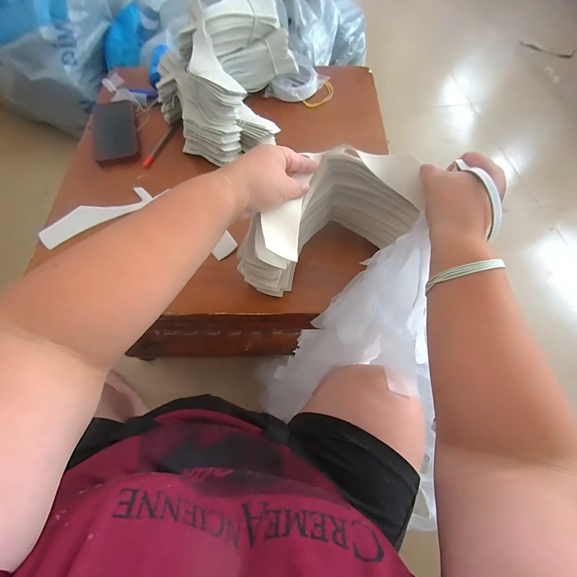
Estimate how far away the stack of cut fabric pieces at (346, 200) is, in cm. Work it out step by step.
Edges: (238, 251), (419, 165)
Real span across the view ≈ 29.0 cm
Span in pixels = sqrt((419 - 238)^2 + (251 - 165)^2) = 200 px
Focal length ≈ 280 px
Depth = focal length * real span / span in pixels = 280 * 29.0 / 200 = 40.6 cm
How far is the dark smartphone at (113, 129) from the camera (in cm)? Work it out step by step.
Edges: (114, 101), (114, 164)
Real span across the view ≈ 12.3 cm
Span in pixels = 164 - 101 = 63 px
Depth = focal length * real span / span in pixels = 280 * 12.3 / 63 = 54.7 cm
